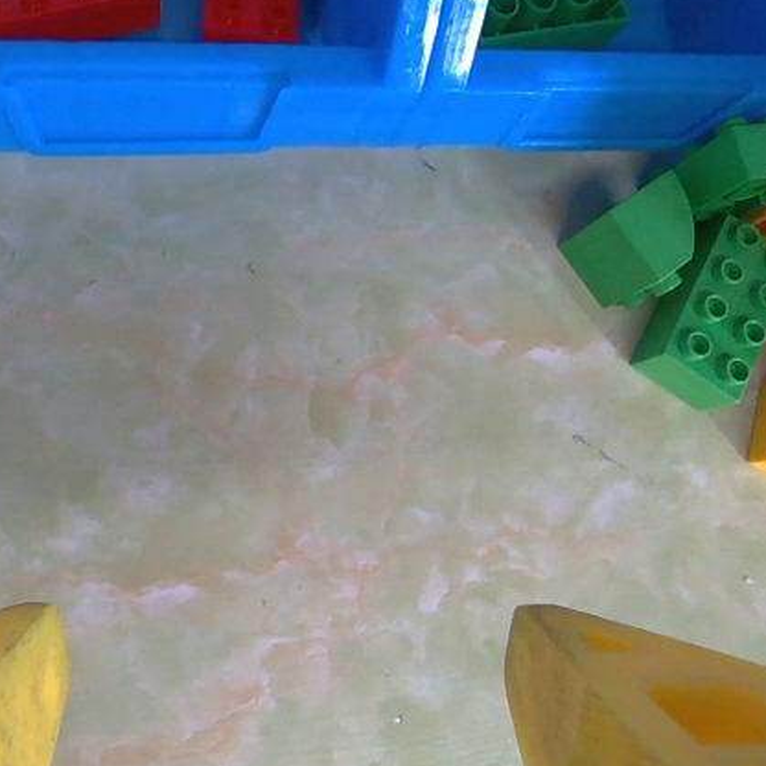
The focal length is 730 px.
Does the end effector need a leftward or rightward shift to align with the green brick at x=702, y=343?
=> right
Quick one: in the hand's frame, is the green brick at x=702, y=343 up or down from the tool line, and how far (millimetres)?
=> down: 39
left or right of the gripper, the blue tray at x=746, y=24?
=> right
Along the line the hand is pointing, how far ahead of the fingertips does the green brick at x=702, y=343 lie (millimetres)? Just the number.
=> 152
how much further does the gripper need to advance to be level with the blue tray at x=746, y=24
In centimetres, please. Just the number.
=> 22.5
